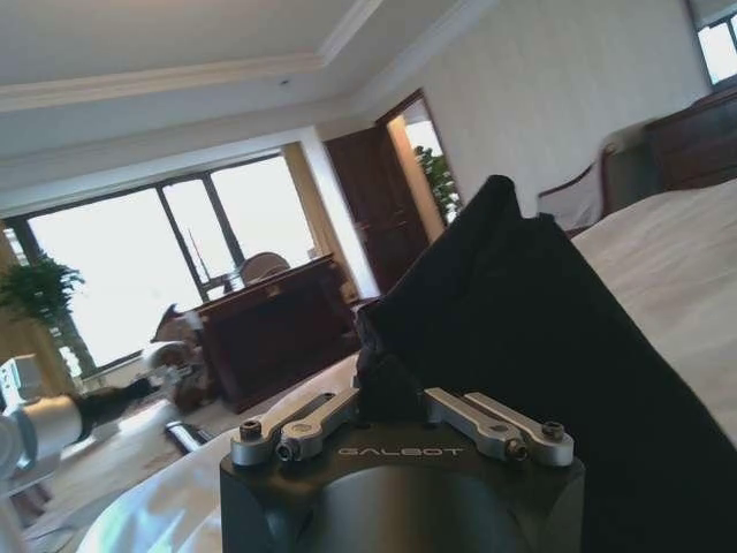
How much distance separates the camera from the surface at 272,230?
It's roughly 472.7 cm from the lens.

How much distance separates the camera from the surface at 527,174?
It's roughly 380.7 cm from the lens.

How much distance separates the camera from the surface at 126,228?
It's roughly 408.7 cm from the lens.

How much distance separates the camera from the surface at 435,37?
It's roughly 391.9 cm from the lens.

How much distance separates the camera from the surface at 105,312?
It's roughly 396.9 cm from the lens.

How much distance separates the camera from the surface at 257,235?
It's roughly 464.5 cm from the lens.

